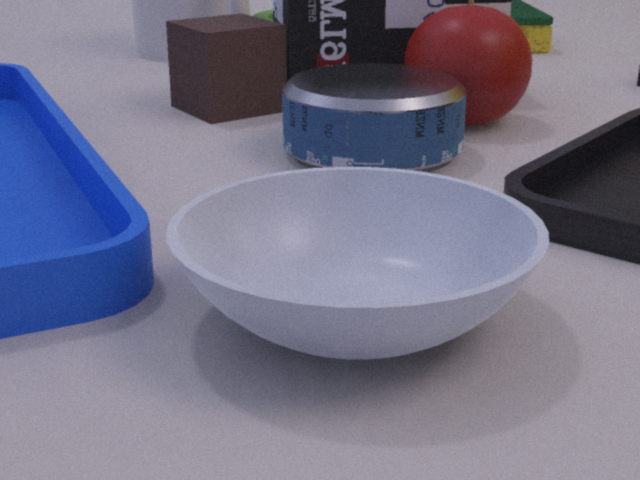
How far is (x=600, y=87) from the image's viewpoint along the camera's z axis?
0.571 m

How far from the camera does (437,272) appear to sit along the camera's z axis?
0.982 ft

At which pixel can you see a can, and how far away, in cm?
[374,117], 39.4 cm

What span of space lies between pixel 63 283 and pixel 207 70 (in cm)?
23.2

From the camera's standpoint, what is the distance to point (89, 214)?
0.359m

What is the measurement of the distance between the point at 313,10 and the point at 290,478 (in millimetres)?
336

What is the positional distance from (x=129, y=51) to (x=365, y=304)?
50.5cm

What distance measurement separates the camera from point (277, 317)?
0.758 feet

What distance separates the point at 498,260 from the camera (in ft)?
0.928

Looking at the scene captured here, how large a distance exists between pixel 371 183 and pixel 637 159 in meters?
0.164

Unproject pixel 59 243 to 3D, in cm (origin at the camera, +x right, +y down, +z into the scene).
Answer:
(-9.3, 0.1, 33.1)

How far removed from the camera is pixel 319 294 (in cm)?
29.0

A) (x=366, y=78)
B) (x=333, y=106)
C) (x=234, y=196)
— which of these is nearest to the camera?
(x=234, y=196)

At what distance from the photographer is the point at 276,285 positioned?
296 millimetres

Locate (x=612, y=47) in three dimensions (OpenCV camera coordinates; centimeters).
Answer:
(21.7, -14.3, 69.2)

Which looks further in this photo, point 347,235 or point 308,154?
point 308,154

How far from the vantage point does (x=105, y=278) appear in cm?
28.0

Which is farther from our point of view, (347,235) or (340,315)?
(347,235)

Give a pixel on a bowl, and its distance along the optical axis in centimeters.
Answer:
(357, 257), 31.2 centimeters
